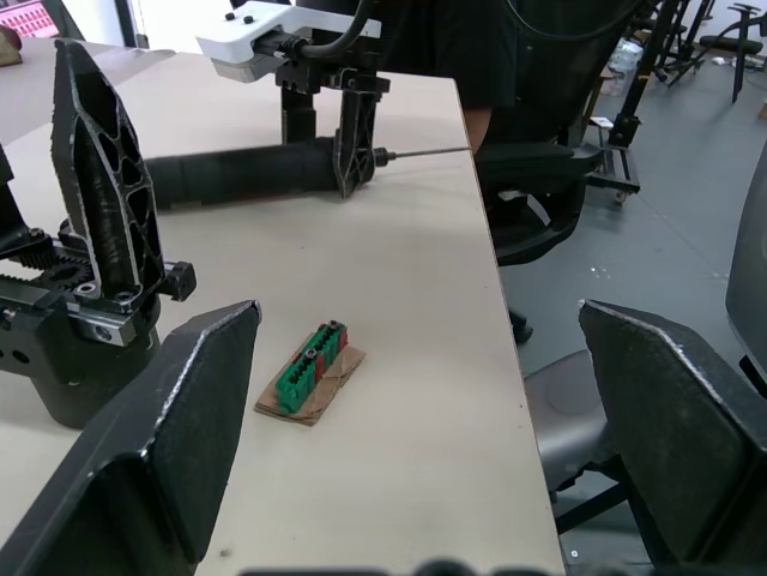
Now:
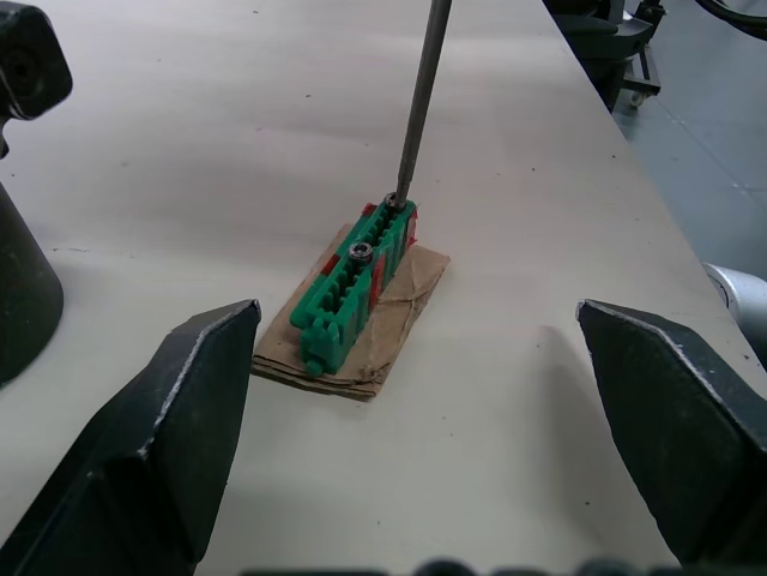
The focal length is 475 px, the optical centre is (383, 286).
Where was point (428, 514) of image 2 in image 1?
[331, 475]
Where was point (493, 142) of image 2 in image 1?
[408, 281]
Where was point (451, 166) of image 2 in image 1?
[378, 298]
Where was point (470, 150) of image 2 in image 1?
[392, 287]
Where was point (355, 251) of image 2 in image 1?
[308, 353]
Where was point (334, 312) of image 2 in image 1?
[295, 383]
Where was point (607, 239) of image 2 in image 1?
[461, 343]
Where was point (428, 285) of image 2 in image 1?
[349, 369]
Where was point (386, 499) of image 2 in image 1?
[313, 469]
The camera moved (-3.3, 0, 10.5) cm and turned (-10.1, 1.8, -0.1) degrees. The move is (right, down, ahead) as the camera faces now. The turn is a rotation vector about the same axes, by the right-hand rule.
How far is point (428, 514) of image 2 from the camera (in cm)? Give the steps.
Match in image 1: (331, 475)
Lens distortion: small
With the camera's turn undone = (331, 475) rotated by (10.1, -1.8, 0.1) degrees = (319, 384)
Disparity in y = 384 - 514 = -130 px
Pixels from centre = 384 - 286 = 98 px
Depth = (focal length × move down - pixels from centre × move ahead) / disparity = (475 × 0 - 98 × 10.5) / (-130) = (0 - 1029) / (-130) = -1029 / (-130) = 7.9 cm
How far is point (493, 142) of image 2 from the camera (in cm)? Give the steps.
Match in image 1: (408, 281)
Lens distortion: small
With the camera's turn undone = (408, 281) rotated by (10.1, -1.8, 0.1) degrees = (393, 196)
Disparity in x = 393 - 493 = -100 px
Pixels from centre = 393 - 383 = 10 px
Depth = (focal length × move right - pixels from centre × move ahead) / disparity = (475 × (-3.3) - 10 × 10.5) / (-100) = (-1567.5 - 105) / (-100) = -1672.5 / (-100) = 16.7 cm
